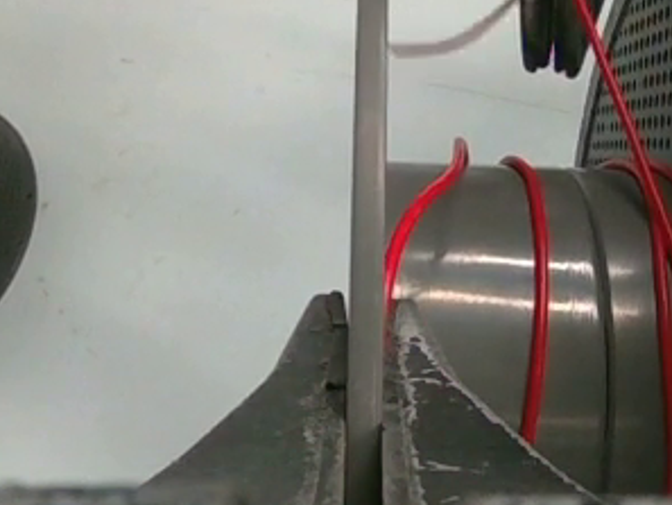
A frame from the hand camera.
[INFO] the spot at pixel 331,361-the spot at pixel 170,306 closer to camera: spot at pixel 331,361
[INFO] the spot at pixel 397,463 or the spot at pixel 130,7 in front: spot at pixel 397,463
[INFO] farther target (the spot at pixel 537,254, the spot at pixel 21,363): spot at pixel 21,363
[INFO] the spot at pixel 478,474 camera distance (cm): 8
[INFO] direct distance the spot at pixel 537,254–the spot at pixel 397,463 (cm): 9
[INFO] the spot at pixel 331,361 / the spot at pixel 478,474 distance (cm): 3
